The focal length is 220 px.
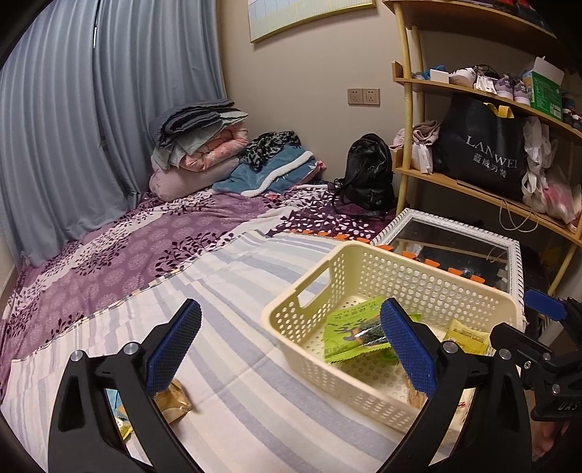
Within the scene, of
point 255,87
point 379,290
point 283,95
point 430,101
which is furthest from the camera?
point 255,87

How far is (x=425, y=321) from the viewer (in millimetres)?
283

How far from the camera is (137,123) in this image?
1078mm

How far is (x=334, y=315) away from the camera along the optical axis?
283mm

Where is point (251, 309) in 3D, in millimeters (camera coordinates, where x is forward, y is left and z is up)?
(378, 66, -124)

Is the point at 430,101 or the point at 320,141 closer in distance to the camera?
the point at 430,101

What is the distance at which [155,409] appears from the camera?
0.040 metres

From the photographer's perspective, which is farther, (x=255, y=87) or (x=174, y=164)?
(x=255, y=87)

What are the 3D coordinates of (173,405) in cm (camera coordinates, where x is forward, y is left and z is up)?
(20.0, 14.9, -21.4)

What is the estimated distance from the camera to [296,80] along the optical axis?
1064mm

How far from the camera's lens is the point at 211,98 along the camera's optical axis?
1388 millimetres

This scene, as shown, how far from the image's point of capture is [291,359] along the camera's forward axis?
23.3cm

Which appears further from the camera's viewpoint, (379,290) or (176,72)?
(176,72)

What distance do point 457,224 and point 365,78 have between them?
78.0 centimetres

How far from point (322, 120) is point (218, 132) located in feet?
1.938

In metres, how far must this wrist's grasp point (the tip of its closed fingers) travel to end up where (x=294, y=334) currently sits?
0.173

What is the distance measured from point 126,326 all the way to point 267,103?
143.5 cm

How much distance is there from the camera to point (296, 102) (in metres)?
1.143

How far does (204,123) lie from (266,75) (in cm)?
54.9

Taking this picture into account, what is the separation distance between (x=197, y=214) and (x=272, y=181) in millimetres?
415

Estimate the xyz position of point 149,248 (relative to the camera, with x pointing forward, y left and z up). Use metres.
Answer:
(0.767, 0.554, -0.040)

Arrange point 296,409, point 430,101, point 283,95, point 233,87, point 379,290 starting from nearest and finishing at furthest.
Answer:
1. point 296,409
2. point 379,290
3. point 430,101
4. point 283,95
5. point 233,87

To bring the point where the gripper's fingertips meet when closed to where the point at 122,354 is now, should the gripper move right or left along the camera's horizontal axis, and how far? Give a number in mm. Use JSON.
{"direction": "left", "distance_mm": 60}

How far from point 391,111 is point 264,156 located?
71.3 cm

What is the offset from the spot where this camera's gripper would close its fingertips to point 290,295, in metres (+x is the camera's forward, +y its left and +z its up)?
(0.120, -0.002, -0.030)

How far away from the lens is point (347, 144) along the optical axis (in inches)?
42.17

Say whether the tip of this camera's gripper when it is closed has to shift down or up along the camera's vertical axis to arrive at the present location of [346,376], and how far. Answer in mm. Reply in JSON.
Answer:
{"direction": "down", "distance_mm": 80}
